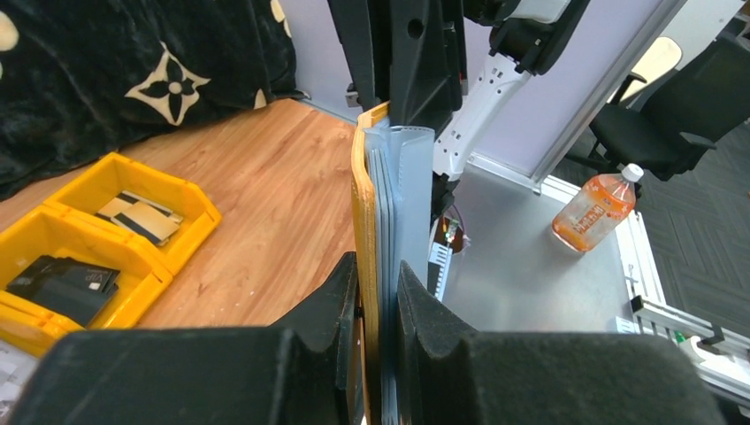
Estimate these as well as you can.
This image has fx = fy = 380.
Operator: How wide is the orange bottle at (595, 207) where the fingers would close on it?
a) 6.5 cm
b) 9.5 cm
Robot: b
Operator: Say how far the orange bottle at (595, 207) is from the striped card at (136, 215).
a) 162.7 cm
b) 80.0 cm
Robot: b
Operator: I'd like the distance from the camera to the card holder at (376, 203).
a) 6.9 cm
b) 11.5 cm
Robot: b
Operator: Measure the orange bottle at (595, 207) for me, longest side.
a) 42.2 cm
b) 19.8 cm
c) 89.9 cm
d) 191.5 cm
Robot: b
